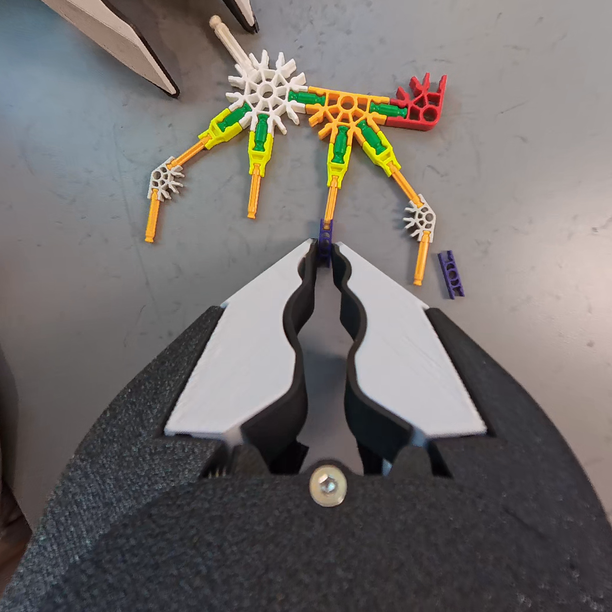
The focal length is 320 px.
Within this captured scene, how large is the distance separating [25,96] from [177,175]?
3.41 inches

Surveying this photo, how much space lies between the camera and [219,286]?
160 mm

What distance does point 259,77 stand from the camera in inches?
5.69

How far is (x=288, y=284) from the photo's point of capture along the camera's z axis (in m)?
0.106

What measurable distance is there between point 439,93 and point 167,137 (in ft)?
0.428

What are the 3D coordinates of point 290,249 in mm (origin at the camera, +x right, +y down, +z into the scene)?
(-7, -29, 154)

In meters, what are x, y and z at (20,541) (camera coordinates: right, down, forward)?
(-0.143, 0.116, 0.184)

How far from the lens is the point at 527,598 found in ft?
0.140

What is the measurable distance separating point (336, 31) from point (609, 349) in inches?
7.82

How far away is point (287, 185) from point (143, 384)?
0.361ft

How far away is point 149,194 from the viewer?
15.6 centimetres

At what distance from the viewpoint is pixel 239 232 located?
15.6cm

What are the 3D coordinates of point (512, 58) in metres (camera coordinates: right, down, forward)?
(0.097, -0.117, 0.135)

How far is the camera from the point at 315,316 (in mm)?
157

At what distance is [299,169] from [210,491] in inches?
5.33

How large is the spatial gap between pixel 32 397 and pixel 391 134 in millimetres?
218

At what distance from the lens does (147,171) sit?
0.158 m

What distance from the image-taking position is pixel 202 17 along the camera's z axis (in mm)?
147
